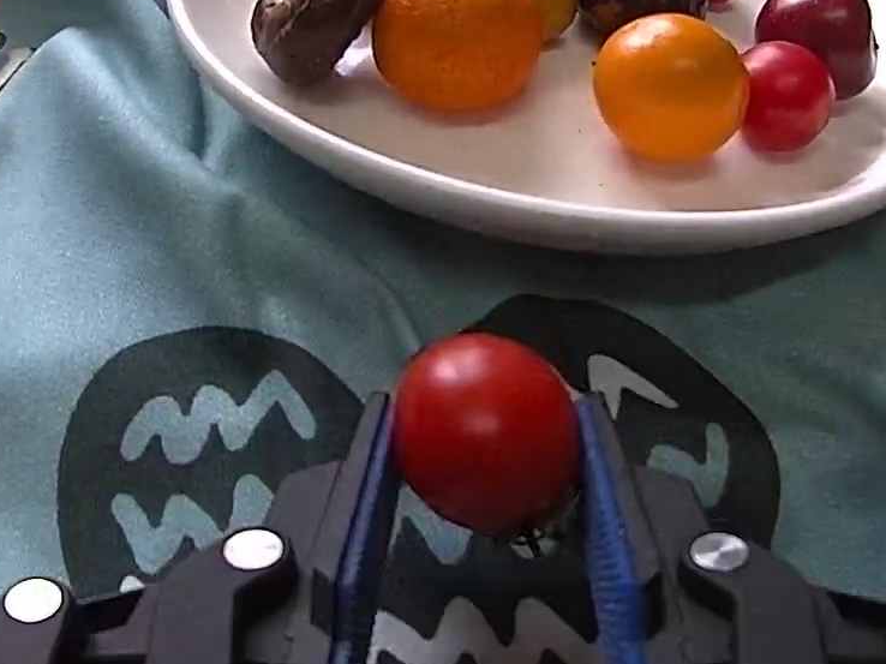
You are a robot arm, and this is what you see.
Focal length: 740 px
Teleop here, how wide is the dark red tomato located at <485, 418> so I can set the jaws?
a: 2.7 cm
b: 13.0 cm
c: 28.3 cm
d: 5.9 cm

a

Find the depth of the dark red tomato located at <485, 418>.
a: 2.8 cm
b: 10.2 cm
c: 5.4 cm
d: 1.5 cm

b

